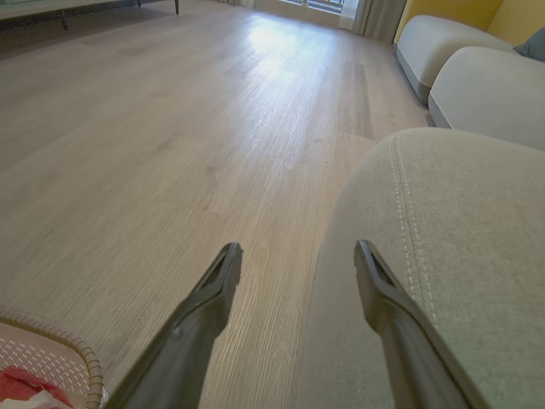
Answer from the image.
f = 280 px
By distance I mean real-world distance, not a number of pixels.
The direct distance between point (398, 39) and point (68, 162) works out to 247.0 cm.
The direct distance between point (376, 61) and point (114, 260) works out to 216.3 cm.
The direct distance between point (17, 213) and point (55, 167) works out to 15.9 cm.
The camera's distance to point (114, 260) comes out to 52.8 cm.
